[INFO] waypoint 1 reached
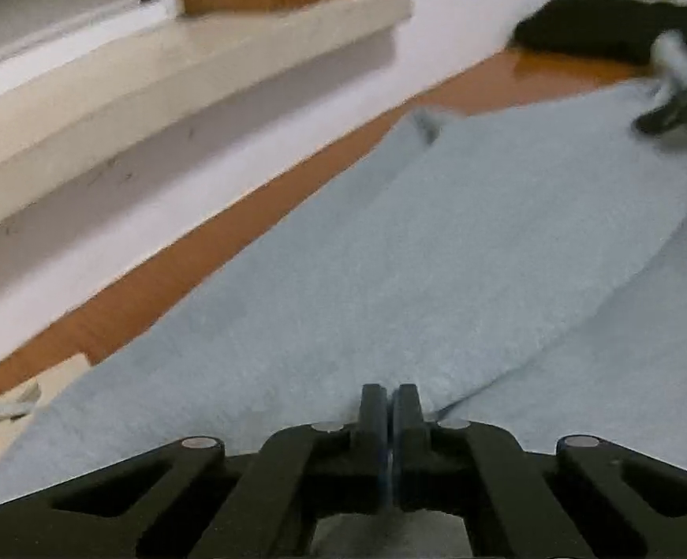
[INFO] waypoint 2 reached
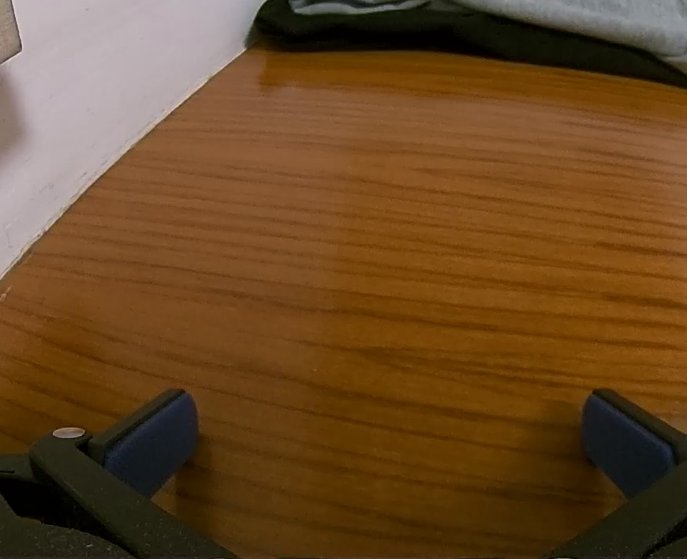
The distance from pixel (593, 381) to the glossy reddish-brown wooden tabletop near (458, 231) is 9cm.
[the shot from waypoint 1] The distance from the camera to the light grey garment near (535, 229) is 30cm.
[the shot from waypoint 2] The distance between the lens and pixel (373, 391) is 17cm.
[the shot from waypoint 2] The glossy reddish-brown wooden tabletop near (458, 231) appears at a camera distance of 22cm.
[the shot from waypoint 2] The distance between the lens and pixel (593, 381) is 16cm.
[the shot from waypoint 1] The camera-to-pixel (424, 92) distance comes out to 51cm.
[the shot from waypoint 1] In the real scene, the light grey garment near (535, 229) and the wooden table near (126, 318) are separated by 23cm, point to point.
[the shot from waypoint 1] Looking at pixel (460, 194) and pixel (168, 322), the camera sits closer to pixel (168, 322).
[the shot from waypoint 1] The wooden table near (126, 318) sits 31cm from the camera.
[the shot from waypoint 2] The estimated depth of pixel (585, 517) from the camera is 13cm.
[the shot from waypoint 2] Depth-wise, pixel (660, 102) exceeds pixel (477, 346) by 14cm.
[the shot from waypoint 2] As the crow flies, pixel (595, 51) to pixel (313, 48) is 20cm.
